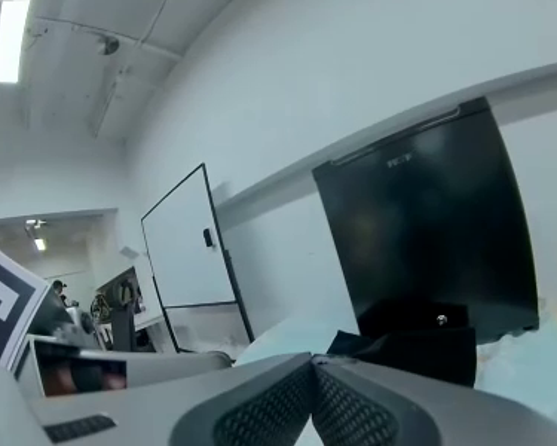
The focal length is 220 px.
Does the surface at (311,287) lie farther from the camera than the surface at (119,201)?
No
How far is the surface at (140,186) from where the picture was taken?
2.6 metres
Please report the distance between the lens and the surface at (474,219).
0.3 metres
Compute the depth of the surface at (306,253) in camera coordinates.
1.3 metres
Identify the one closer to the camera: the surface at (441,207) or the surface at (432,83).
The surface at (441,207)
